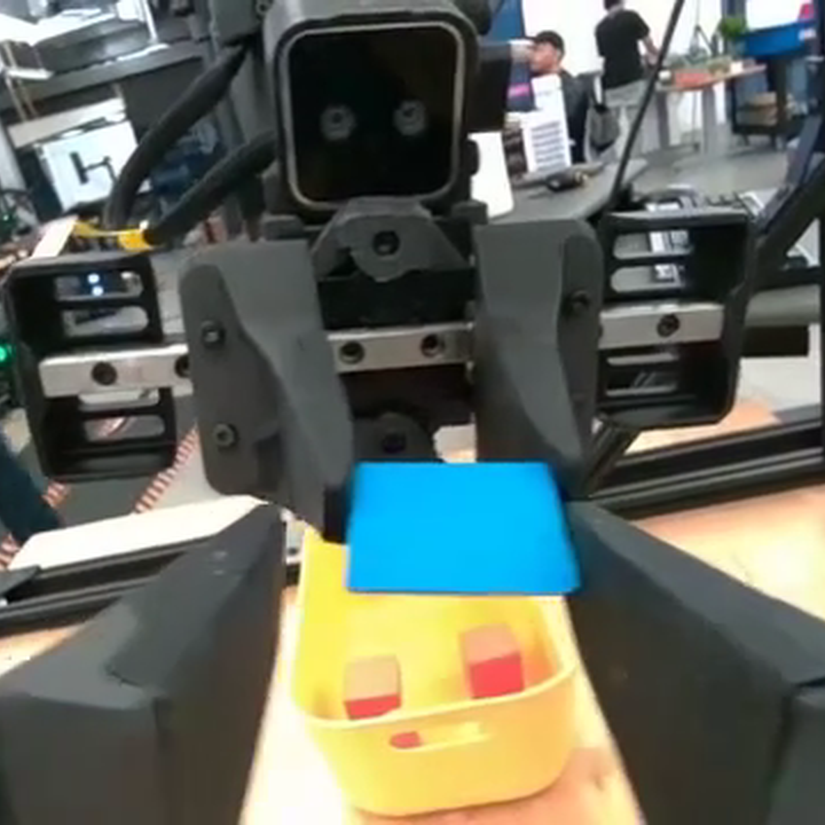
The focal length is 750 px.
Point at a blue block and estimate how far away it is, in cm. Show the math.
Location: (457, 530)
Edges: (349, 529), (567, 529)
Span in the image = 567 - 349 = 218 px
Actual span: about 2.9 cm
Distance from the camera = focal length * actual span / span in the image = 750 * 2.9 / 218 = 10.0 cm
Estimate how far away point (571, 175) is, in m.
1.158
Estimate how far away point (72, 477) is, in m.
0.187
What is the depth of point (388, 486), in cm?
10.7
